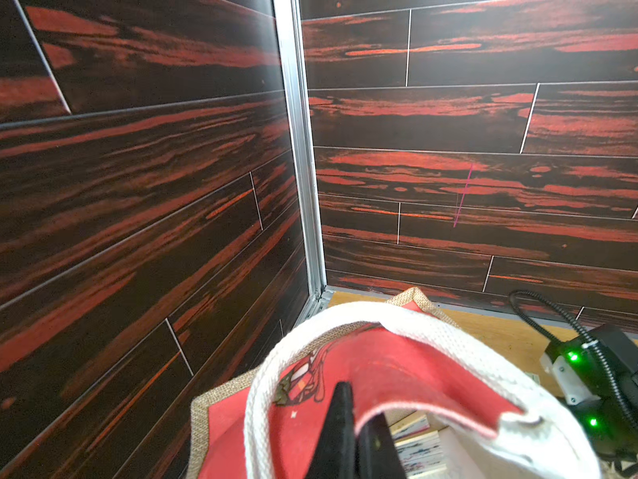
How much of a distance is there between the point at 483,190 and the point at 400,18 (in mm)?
336

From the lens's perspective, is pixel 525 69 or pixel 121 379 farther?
pixel 525 69

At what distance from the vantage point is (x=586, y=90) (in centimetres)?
39.5

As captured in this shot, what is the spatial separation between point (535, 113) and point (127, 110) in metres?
0.595

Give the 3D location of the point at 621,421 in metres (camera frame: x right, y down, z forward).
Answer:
(0.299, 0.169, 0.227)

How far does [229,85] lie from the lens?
1.381 ft

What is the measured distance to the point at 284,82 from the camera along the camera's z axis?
55.0 centimetres

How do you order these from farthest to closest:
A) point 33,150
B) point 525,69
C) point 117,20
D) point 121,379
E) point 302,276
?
point 302,276 > point 525,69 > point 121,379 > point 117,20 > point 33,150

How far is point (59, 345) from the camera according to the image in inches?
10.60

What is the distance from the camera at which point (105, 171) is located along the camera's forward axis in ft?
0.938

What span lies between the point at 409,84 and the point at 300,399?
53.5 centimetres

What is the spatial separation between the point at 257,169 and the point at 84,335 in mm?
326

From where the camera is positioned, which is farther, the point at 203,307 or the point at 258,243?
the point at 258,243

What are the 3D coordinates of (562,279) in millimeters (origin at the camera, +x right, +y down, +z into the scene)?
(548, 84, 542)

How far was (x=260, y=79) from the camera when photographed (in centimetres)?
48.8

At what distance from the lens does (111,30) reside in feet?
0.903

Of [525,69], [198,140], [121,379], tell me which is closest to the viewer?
[121,379]

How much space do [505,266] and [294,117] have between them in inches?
22.36

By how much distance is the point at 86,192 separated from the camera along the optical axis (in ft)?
0.897

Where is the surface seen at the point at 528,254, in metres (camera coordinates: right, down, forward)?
(0.468, 0.031, 0.546)

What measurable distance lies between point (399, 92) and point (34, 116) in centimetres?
48.9

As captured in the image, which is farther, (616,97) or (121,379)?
(616,97)

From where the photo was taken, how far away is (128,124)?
0.299m
